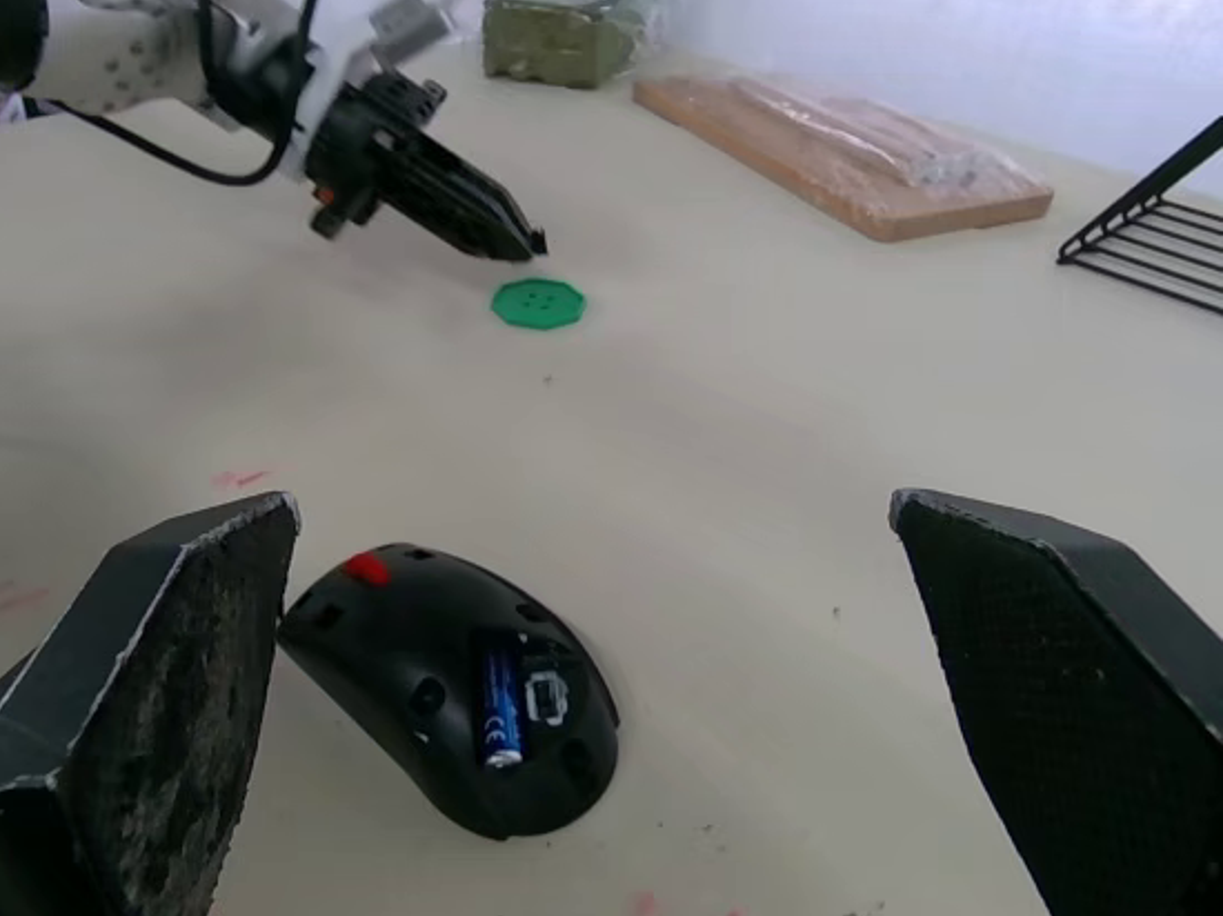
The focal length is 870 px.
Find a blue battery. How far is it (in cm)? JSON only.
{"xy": [503, 750], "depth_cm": 21.7}
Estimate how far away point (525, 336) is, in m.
0.409
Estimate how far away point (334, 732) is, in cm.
24.5
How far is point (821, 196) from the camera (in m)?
0.537
